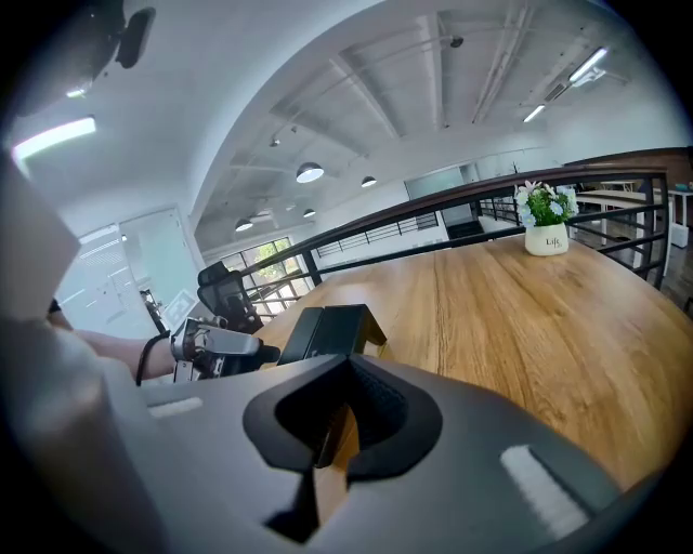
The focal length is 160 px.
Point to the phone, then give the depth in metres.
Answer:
(324,331), 0.214 metres

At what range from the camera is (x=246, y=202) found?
4554 millimetres

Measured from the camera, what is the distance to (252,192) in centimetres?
434.8

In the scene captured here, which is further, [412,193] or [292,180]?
[412,193]

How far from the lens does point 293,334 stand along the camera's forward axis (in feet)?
0.77

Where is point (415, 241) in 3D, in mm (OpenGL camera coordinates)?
(2250, 1115, -5319)

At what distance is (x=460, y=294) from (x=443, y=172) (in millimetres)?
6654

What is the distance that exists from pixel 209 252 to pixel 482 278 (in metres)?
5.82

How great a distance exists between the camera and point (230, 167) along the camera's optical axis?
2.79 meters

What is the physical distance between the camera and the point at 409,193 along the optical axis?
562.7cm

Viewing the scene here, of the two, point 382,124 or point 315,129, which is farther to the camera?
point 382,124

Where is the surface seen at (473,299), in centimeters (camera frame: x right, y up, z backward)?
(24.4, -4.9, -27.5)

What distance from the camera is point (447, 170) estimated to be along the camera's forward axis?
4.55 meters

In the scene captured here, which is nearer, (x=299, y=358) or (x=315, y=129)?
(x=299, y=358)

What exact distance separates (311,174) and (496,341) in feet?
10.26

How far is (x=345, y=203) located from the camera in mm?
6342

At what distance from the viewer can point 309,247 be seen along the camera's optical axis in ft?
3.46

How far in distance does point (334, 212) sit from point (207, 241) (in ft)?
15.64
